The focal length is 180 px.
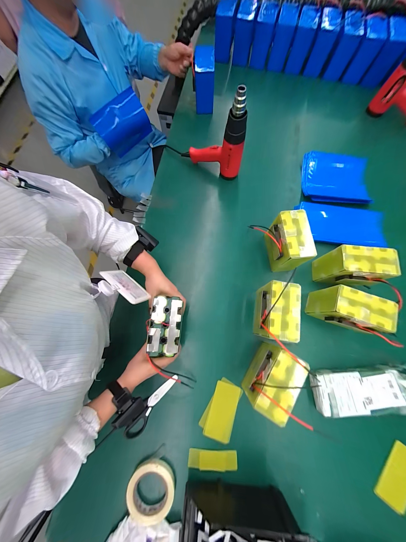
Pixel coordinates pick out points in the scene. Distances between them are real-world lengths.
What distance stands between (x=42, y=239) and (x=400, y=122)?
133.6 centimetres

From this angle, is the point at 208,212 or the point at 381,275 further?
the point at 208,212

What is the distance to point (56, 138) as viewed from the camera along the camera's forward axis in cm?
69.9

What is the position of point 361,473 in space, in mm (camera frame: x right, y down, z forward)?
(406, 517, 468)

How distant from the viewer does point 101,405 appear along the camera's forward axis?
1.263ft

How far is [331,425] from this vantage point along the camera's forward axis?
51.5 centimetres

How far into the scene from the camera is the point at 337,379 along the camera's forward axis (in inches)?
19.33

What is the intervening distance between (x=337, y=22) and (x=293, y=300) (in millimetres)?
1195

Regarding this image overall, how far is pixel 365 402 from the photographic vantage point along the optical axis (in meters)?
0.473

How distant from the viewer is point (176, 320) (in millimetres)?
443

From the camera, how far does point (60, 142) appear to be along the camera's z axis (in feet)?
2.326

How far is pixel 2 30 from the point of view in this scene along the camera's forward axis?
2.144 feet

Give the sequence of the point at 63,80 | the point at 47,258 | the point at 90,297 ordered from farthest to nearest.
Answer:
the point at 63,80 → the point at 90,297 → the point at 47,258

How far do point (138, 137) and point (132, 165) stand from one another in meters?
0.153

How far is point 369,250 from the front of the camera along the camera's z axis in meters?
0.483

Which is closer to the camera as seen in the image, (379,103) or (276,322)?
(276,322)

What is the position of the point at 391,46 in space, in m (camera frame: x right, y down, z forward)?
(0.762, -0.908, 0.741)

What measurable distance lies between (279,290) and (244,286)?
17.8cm

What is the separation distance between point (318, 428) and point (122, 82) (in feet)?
4.704

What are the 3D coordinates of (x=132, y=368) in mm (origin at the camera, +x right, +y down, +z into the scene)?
(-171, 236, 445)

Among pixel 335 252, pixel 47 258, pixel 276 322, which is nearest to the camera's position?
pixel 47 258

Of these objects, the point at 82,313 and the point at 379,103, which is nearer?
the point at 82,313

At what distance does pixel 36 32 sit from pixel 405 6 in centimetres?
138.6
